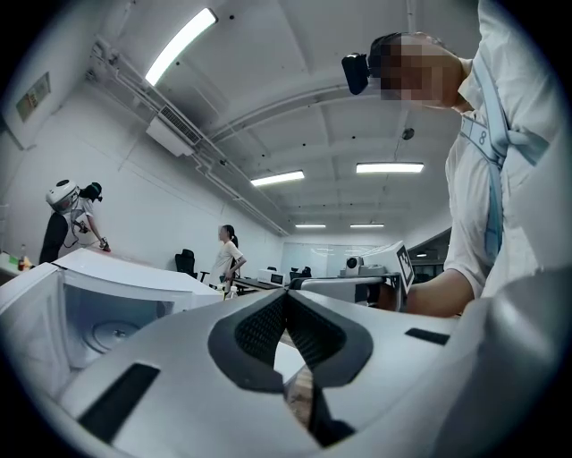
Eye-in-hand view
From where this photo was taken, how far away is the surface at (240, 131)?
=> 2.21 meters
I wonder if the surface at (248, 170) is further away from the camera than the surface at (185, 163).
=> yes
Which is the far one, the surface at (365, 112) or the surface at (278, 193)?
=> the surface at (278, 193)
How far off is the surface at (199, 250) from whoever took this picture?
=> 2.91 meters
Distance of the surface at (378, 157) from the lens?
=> 2.52 meters
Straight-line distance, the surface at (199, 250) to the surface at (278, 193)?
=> 3.16 meters
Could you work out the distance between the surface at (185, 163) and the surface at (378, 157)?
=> 4.43 meters
